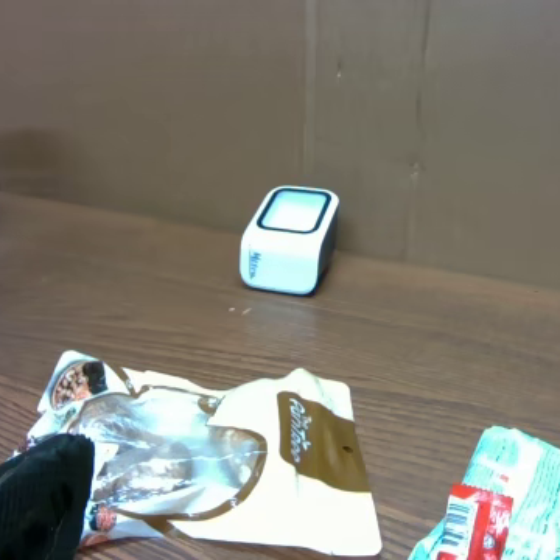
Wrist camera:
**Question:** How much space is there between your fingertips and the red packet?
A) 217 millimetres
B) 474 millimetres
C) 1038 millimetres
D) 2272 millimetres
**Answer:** A)

